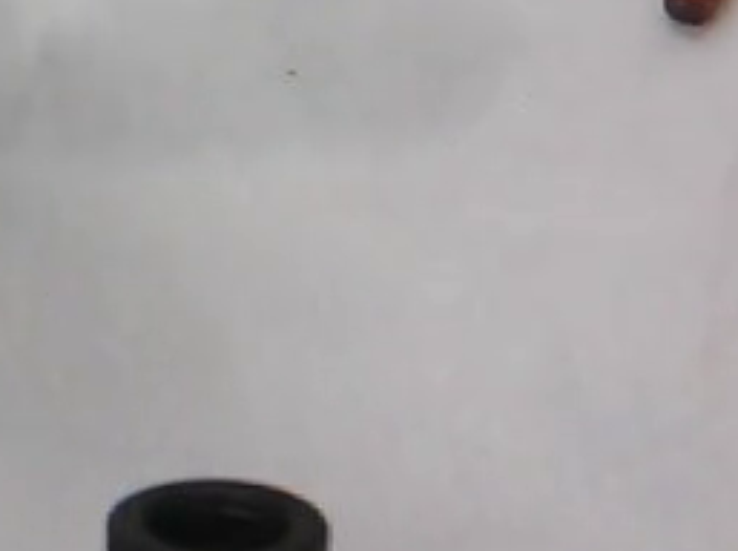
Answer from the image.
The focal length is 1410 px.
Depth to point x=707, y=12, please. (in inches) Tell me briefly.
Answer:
The distance from the camera to point x=707, y=12 is 10.3 in.
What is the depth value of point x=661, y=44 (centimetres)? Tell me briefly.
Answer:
Point x=661, y=44 is at a depth of 26.7 cm.
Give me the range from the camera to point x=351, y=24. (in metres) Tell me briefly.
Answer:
Point x=351, y=24 is at a depth of 0.273 m.
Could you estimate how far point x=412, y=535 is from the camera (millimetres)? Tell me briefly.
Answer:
The depth of point x=412, y=535 is 243 mm.
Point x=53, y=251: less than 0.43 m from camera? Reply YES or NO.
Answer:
YES.
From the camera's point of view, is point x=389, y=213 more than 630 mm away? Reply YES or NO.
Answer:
NO.
